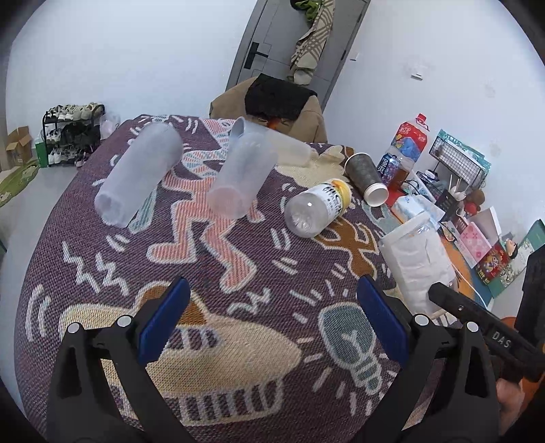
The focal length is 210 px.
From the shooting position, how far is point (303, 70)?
1.315 metres

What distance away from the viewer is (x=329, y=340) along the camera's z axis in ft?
0.631

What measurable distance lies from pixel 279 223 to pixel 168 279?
17.9 centimetres

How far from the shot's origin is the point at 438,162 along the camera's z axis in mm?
765

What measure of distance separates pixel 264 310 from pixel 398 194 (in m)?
0.653

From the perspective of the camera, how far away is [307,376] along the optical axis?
15.7 centimetres

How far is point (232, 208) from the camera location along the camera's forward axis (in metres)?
0.269

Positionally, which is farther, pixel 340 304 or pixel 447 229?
pixel 447 229

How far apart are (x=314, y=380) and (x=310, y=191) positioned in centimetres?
23.9

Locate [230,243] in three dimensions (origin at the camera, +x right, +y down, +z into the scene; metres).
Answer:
(-0.052, 0.030, 0.254)

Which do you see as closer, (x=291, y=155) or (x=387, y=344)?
(x=387, y=344)

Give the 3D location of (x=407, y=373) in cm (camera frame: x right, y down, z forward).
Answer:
(4.2, 4.9, 4.1)

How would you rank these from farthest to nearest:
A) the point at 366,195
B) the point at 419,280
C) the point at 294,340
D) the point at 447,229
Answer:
the point at 447,229 → the point at 366,195 → the point at 294,340 → the point at 419,280

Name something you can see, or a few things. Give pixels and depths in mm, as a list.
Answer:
- patterned cloth (258, 259): 246 mm
- frosted cup (139, 173): 227 mm
- coat (272, 102): 896 mm
- yellow cap (342, 192): 325 mm
- dark paper cup (366, 179): 461 mm
- white bag (419, 259): 158 mm

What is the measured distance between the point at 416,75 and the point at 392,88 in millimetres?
213

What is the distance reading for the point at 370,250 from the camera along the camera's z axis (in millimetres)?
336

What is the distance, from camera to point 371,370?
0.172 m

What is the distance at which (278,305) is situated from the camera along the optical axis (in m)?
0.207
